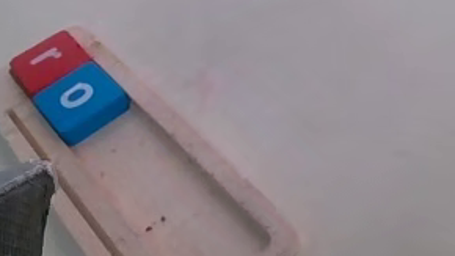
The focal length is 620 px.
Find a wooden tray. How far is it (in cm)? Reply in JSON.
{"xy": [170, 225], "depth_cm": 22.4}
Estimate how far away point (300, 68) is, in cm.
26.1
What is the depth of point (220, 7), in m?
0.299
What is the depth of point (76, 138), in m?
0.259
